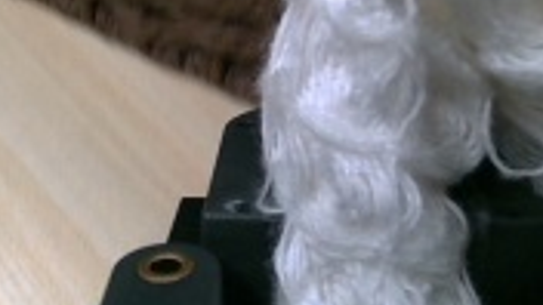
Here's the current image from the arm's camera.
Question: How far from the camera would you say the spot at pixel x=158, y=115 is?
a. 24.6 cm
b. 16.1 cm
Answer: b.

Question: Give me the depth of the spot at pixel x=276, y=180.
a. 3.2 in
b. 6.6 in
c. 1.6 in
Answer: a.

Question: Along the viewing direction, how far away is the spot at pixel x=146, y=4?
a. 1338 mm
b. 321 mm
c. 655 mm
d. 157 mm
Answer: d.

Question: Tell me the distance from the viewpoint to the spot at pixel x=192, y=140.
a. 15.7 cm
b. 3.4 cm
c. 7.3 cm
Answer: a.

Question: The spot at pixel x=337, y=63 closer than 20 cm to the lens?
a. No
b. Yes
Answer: b.

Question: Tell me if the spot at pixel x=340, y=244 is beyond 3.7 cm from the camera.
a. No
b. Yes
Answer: b.

